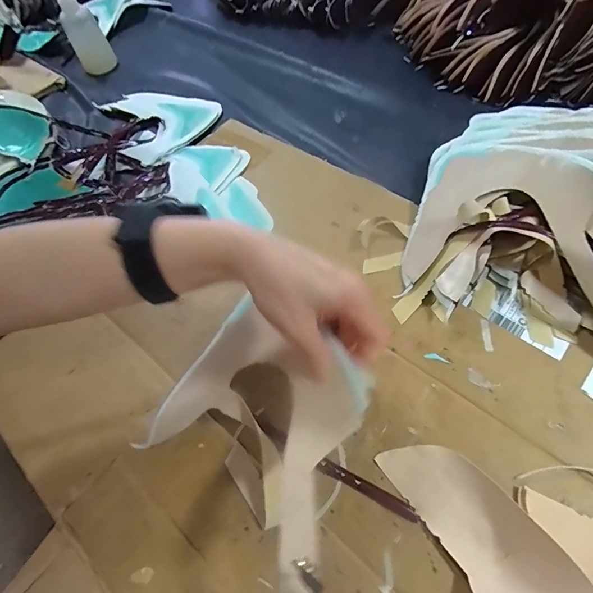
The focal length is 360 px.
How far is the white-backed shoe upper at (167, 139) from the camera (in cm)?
59.9
